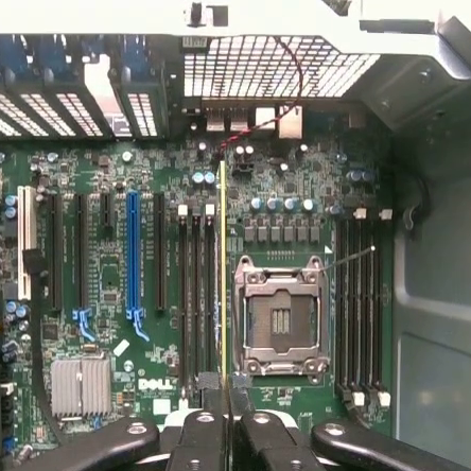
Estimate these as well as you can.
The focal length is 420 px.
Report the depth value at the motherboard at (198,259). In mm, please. The camera is 328mm from the motherboard at (198,259).
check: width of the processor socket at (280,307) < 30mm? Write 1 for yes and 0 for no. 0
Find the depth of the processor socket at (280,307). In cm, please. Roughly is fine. Estimated at 33cm.
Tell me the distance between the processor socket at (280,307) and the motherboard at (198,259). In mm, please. They're about 74mm apart.
